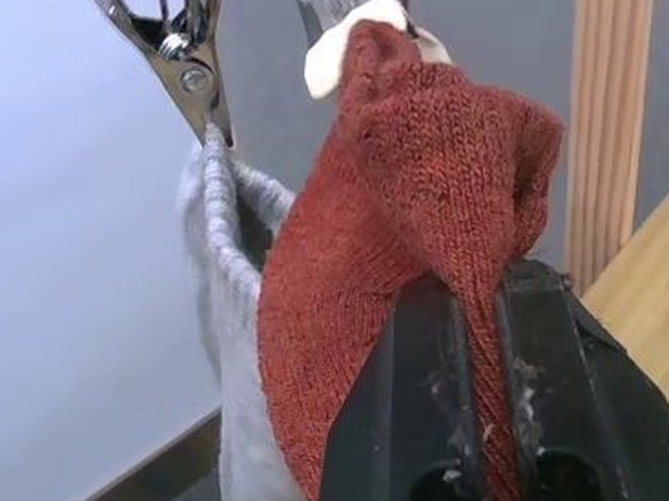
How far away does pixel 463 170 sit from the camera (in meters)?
0.092

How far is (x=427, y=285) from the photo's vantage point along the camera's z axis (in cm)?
9.2

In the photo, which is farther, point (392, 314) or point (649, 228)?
point (649, 228)

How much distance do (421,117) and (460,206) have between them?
0.013 m

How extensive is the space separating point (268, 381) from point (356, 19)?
7.7 centimetres

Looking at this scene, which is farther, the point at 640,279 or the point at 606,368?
the point at 640,279

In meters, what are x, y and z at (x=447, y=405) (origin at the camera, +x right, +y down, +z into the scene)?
(0.011, 0.015, 0.069)

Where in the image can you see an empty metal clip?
(179, 40)

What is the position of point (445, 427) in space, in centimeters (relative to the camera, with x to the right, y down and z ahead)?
(1.0, 1.6, 6.6)

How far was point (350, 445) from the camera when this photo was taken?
0.069 metres

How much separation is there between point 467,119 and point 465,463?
0.048 meters

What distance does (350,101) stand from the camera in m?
0.105

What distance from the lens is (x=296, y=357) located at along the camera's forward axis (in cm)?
10.6

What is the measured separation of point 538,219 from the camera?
4.17 inches

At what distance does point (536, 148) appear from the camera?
0.105 metres

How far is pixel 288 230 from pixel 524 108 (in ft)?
0.138

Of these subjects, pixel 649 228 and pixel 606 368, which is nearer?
pixel 606 368

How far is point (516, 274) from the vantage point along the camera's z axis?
3.54 inches
